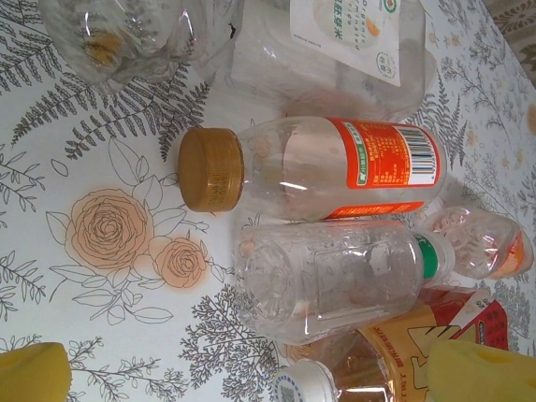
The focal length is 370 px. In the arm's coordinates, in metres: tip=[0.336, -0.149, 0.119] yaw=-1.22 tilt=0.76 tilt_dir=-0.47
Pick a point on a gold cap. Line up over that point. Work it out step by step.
Gold cap: at (211, 159)
Where the gripper would land: (127, 303)
Offset right in the picture ≈ 0.024 m
Offset up in the picture ≈ 0.066 m
Picture right, in the arm's axes = (cos(yaw), sin(yaw)) = (cos(-1.22), sin(-1.22)) = (0.344, -0.939)
Picture up, in the arm's axes = (-sin(yaw), cos(yaw)) = (0.939, 0.344)
Move = offset right × picture right + offset up × picture up = 0.024 × (0.344, -0.939) + 0.066 × (0.939, 0.344) = (0.070, 0.000) m
Target = tip + move = (0.336, -0.149) + (0.070, 0.000) = (0.406, -0.149) m
Length of the move = √(0.070² + 0.000²) = 0.070 m
Lined up before the move (within 0.02 m)? 0.070 ≥ 0.02, so no
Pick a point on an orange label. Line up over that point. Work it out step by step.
Orange label: at (387, 154)
Where the gripper would land: (127, 303)
Offset right in the picture ≈ 0.120 m
Offset up in the picture ≈ 0.075 m
Picture right, in the arm's axes = (cos(yaw), sin(yaw)) = (cos(-1.22), sin(-1.22)) = (0.344, -0.939)
Picture up, in the arm's axes = (-sin(yaw), cos(yaw)) = (0.939, 0.344)
Move = offset right × picture right + offset up × picture up = 0.120 × (0.344, -0.939) + 0.075 × (0.939, 0.344) = (0.112, -0.087) m
Target = tip + move = (0.336, -0.149) + (0.112, -0.087) = (0.448, -0.236) m
Length of the move = √(0.112² + (-0.087)²) = 0.142 m
Lined up before the move (within 0.02 m)? 0.142 ≥ 0.02, so no
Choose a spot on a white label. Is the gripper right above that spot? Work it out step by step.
White label: at (354, 32)
Where the gripper would land: (127, 303)
Offset right in the picture ≈ 0.107 m
Offset up in the picture ≈ 0.143 m
Picture right, in the arm's axes = (cos(yaw), sin(yaw)) = (cos(-1.22), sin(-1.22)) = (0.344, -0.939)
Picture up, in the arm's axes = (-sin(yaw), cos(yaw)) = (0.939, 0.344)
Move = offset right × picture right + offset up × picture up = 0.107 × (0.344, -0.939) + 0.143 × (0.939, 0.344) = (0.171, -0.051) m
Target = tip + move = (0.336, -0.149) + (0.171, -0.051) = (0.507, -0.200) m
Length of the move = √(0.171² + (-0.051)²) = 0.178 m
Lined up (within 0.02 m)? 0.178 ≥ 0.02, so no
